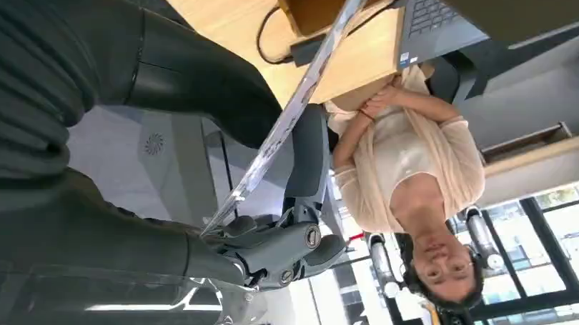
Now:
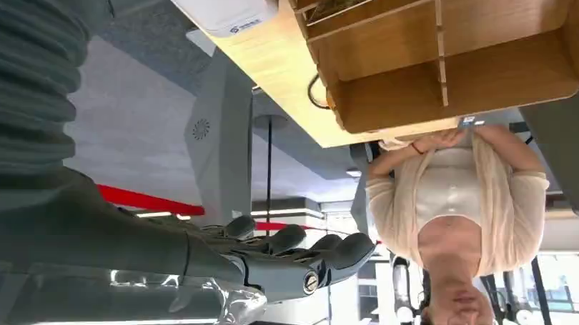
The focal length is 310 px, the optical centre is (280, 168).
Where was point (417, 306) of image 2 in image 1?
[401, 279]
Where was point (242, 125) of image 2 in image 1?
[196, 137]
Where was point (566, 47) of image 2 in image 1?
out of view
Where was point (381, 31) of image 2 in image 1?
out of view
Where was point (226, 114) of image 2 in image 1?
[177, 125]
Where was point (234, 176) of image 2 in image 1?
[197, 184]
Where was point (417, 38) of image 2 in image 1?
out of view
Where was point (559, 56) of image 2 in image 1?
out of view
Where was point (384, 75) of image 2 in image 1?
out of view
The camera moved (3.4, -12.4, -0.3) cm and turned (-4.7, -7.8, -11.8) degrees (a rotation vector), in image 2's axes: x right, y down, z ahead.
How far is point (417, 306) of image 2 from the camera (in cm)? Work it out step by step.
Same point in image 1: (401, 279)
Lens distortion: small
With the camera's turn undone = (401, 279) rotated by (4.7, 7.8, 11.8) degrees = (424, 284)
Shift in y = 284 − 306 = -22 px
Pixels from centre = 284 − 168 = 116 px
Depth = (focal length × move down − pixels from centre × move ahead) ÷ shift = (310 × (-12.4) − 116 × (-0.3)) ÷ (-22) = (-3844 − (-34.8)) ÷ (-22) = -3809.2 ÷ (-22) = 173.1 cm
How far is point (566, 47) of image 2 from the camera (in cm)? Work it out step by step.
Same point in image 1: out of view, so can't triangulate
Estimated depth ≈ 25.5 cm
